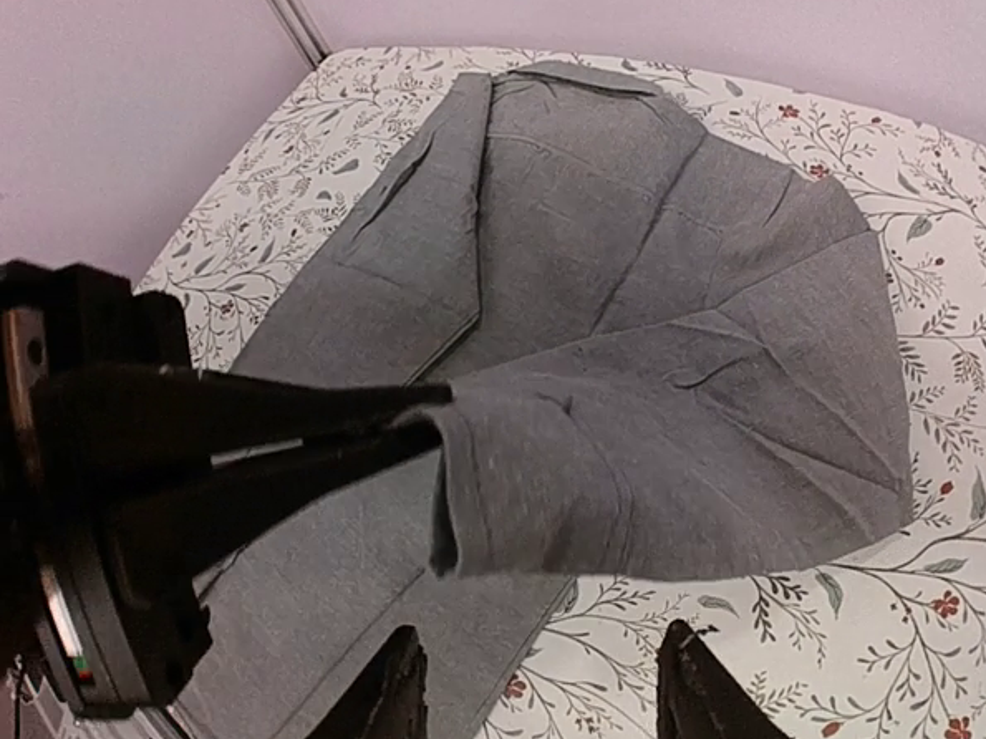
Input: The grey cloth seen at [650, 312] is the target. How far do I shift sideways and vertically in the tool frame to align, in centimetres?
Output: 8cm to the right, then 4cm down.
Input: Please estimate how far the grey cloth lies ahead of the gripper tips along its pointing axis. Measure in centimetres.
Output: About 28cm.
